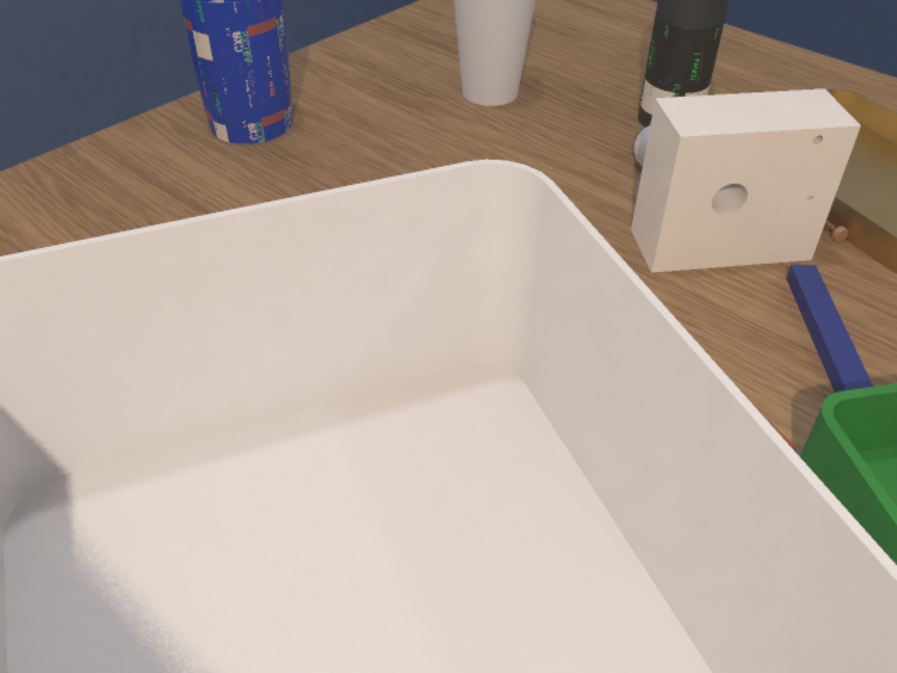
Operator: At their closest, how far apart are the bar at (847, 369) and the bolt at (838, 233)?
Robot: About 53 mm
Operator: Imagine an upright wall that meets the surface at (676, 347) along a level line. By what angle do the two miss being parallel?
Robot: About 0 deg
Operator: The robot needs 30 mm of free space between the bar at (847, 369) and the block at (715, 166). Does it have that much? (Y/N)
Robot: N
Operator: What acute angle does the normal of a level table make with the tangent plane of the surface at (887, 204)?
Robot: About 90 deg
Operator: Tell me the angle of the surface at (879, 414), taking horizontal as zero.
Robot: About 90 deg
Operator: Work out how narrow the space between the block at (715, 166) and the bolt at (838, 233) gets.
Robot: About 22 mm
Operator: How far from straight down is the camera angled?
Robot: About 47 deg
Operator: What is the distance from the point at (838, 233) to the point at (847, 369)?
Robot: About 157 mm
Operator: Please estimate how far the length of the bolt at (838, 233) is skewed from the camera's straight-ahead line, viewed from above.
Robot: About 27 deg
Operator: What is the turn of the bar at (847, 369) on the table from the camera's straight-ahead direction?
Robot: About 1 deg
